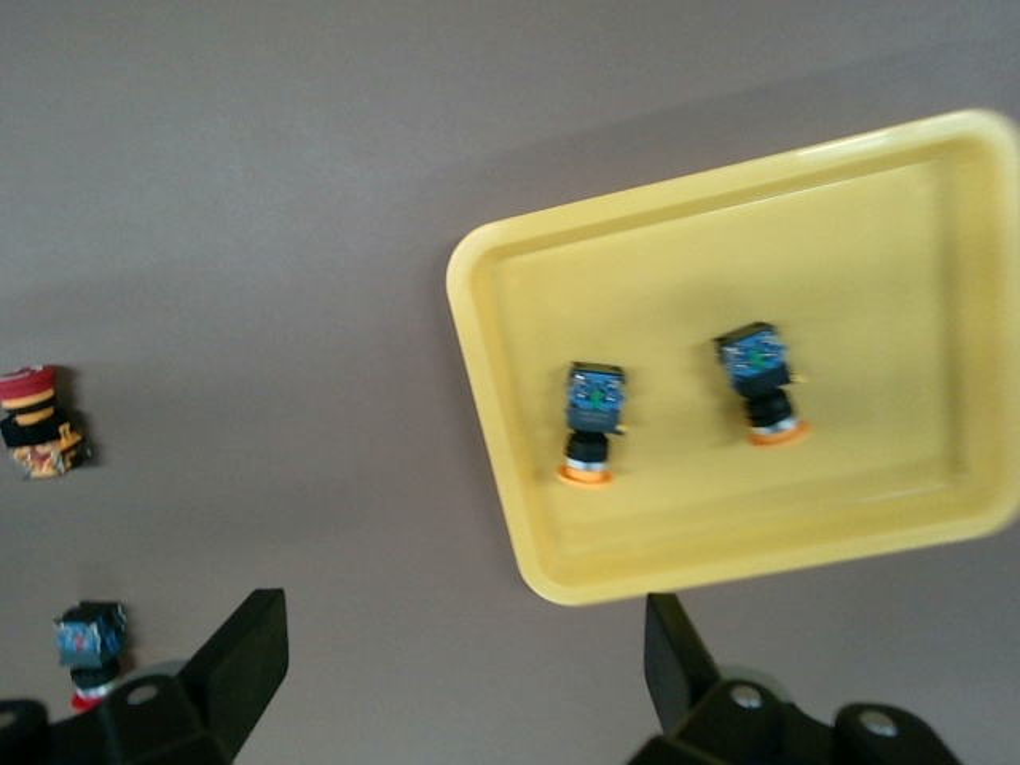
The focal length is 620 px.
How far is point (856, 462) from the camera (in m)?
0.42
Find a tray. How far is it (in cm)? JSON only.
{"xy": [909, 223], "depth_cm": 37.7}
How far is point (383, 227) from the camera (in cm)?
39.7
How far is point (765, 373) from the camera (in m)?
0.38
